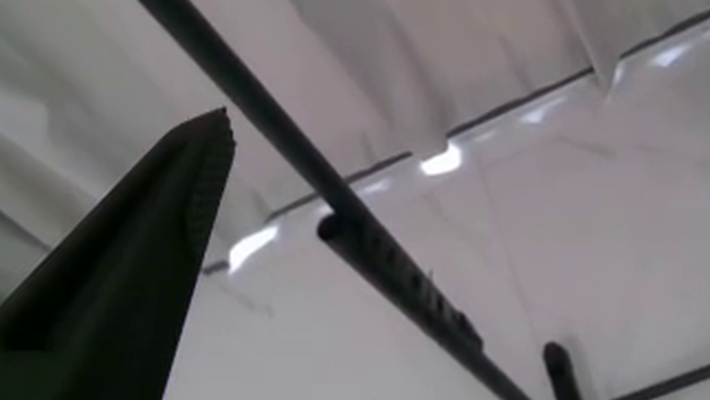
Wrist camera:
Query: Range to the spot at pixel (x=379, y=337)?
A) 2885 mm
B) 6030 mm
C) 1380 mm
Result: C)
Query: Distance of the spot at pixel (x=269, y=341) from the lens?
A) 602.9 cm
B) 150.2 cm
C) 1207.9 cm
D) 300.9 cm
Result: B)
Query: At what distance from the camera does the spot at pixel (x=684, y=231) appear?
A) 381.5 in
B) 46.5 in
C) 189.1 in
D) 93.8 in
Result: B)
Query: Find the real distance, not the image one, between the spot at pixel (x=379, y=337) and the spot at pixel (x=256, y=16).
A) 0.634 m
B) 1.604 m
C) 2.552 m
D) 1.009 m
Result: A)
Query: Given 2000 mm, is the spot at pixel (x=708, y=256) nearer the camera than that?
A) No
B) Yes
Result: B)
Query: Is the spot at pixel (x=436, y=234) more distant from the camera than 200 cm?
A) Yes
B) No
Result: B)
